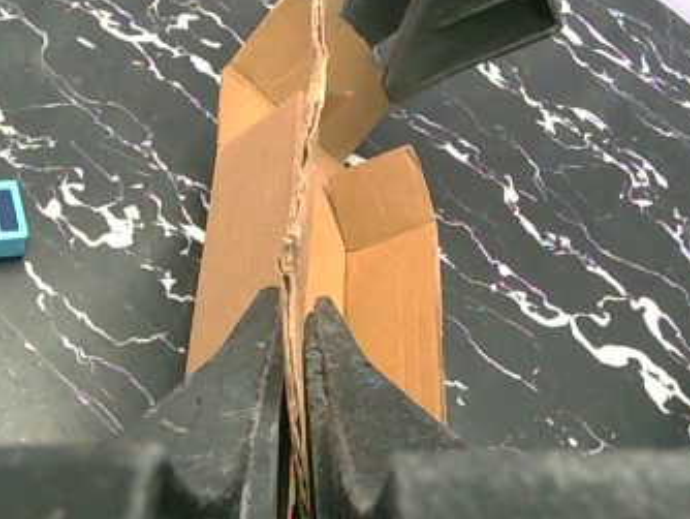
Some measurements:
1. Tell me the distance from the viewpoint to point <267, 242>. (in cm)
26.7 centimeters.
2. I want the one farther from the camera, point <186, 201> or point <453, 110>.
Point <453, 110>.
3. How distant is point <453, 110> from point <500, 340>? (in cm)
15.6 centimeters.
4. Can you tell how far point <160, 271> is from the camera? (in cm)
34.6 centimeters.
5. What's the as-the-crow-flies distance from point <162, 257> to point <186, 201>? (in cm)
3.4 centimeters.
6. Does the camera see point <500, 340> at a greater distance than point <536, 182>? Write 1 for yes and 0 for no.
0
